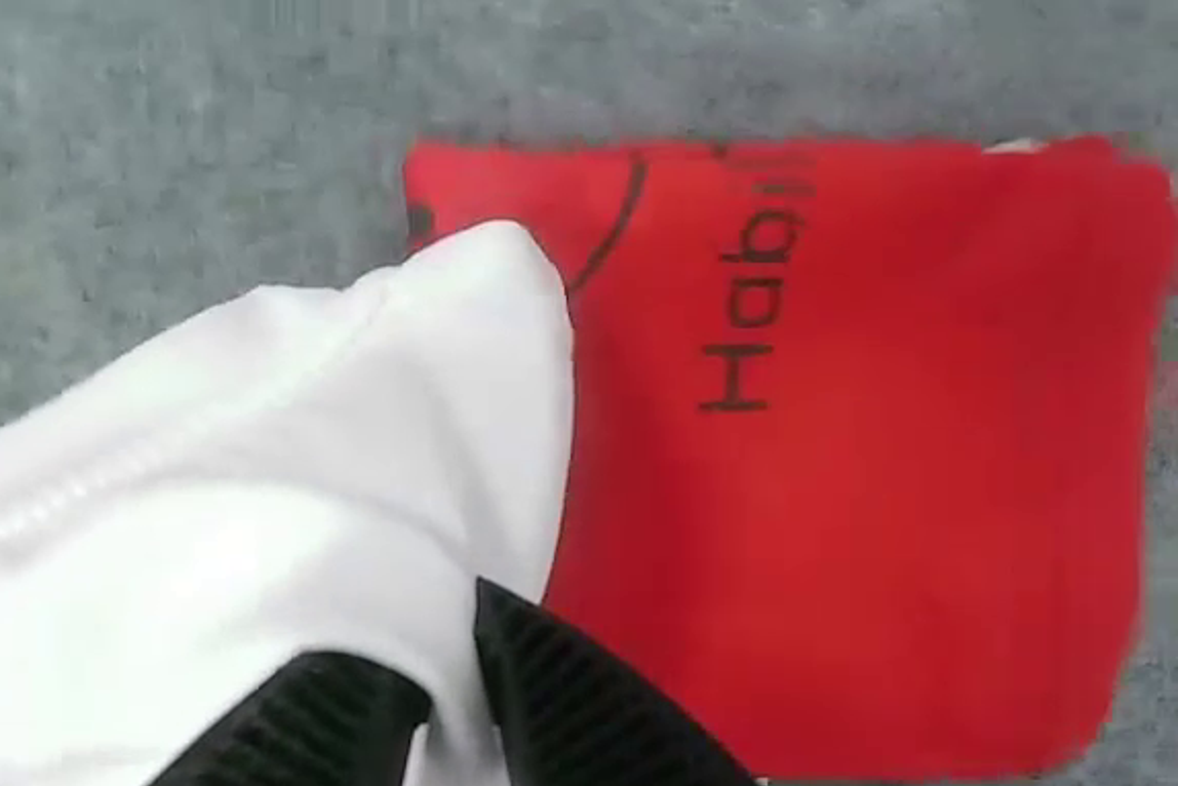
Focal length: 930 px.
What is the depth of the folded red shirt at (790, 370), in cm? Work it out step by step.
Real span ≈ 15.1 cm
Opposite edges: (790, 141), (792, 779)
Span in pixels = √((792 - 790)² + (779 - 141)²) = 638 px
Depth = focal length · real span / span in pixels = 930 · 15.1 / 638 = 22.0 cm
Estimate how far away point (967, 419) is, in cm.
22.1
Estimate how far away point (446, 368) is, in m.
0.17
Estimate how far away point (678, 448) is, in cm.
22.0
